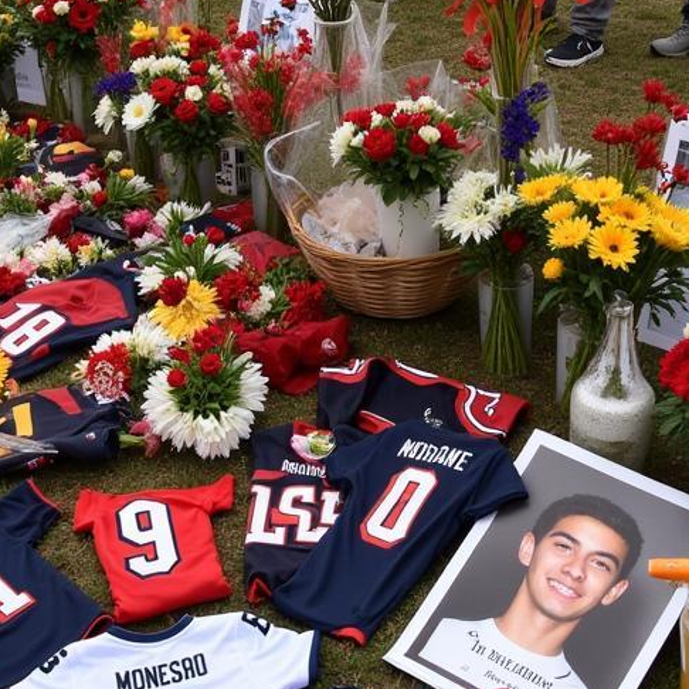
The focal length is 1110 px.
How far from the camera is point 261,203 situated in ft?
12.3

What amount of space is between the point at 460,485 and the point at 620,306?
530mm

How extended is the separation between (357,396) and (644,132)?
3.22 feet

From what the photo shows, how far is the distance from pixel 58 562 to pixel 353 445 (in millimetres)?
728

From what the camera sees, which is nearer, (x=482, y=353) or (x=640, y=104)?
(x=482, y=353)

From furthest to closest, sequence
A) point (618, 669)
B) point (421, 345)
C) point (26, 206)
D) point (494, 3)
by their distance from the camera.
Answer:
1. point (26, 206)
2. point (421, 345)
3. point (494, 3)
4. point (618, 669)

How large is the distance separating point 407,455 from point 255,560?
45 cm

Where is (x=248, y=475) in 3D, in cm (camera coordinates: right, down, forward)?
(-24, 32, 278)

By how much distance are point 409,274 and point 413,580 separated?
100 cm

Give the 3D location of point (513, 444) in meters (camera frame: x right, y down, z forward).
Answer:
(0.42, 0.24, 2.81)

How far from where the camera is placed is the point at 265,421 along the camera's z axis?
9.65ft

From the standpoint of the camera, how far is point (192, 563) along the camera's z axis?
2.44m

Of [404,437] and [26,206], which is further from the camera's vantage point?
[26,206]

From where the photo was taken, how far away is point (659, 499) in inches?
94.0

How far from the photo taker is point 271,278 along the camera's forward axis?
11.0ft

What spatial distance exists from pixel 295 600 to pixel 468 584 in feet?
1.17

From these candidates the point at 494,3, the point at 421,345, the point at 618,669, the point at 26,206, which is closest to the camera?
the point at 618,669

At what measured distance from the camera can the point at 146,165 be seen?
13.8 ft

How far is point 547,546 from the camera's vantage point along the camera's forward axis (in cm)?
239

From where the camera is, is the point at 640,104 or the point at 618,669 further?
the point at 640,104

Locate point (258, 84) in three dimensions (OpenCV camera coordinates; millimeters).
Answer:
(-276, -836, 3489)

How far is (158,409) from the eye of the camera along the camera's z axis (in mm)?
2811

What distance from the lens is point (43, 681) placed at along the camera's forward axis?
2.17 m
